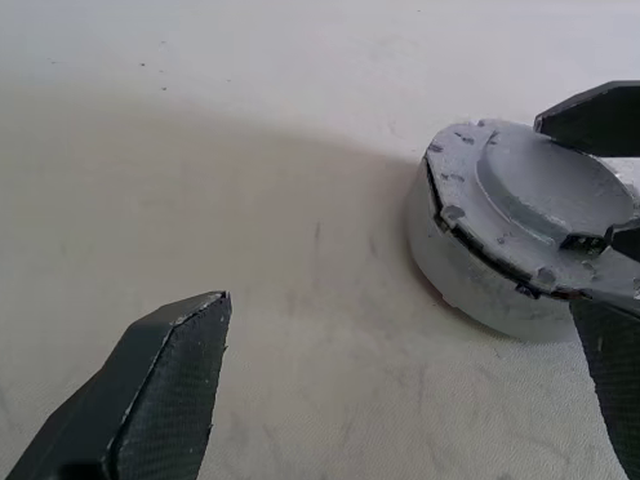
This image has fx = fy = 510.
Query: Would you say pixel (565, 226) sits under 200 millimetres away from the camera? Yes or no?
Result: yes
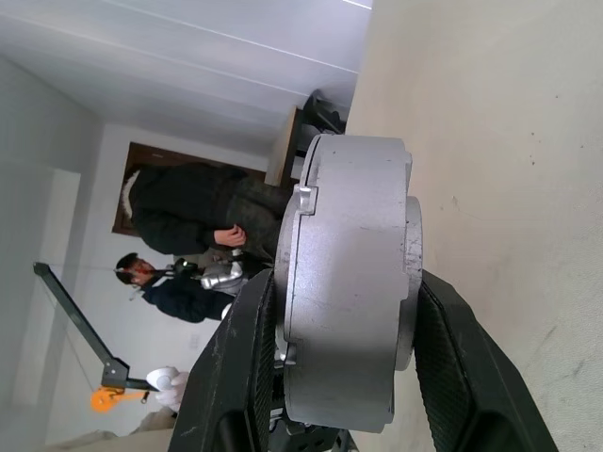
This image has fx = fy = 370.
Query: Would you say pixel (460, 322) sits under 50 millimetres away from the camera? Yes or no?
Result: no
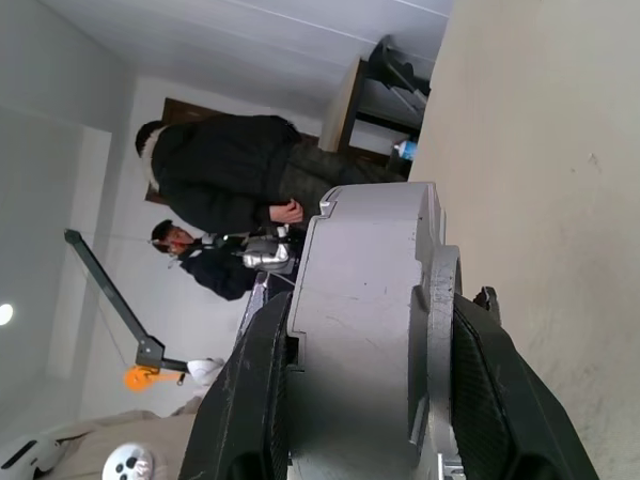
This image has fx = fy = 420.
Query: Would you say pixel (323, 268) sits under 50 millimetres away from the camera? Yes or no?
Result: no
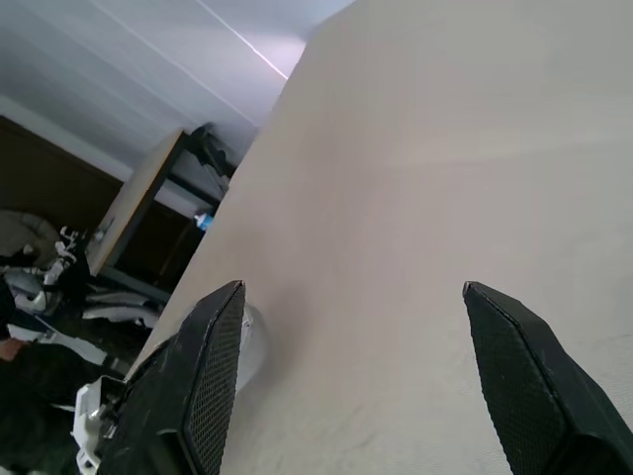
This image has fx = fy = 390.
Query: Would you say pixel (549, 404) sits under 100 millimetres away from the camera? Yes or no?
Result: yes
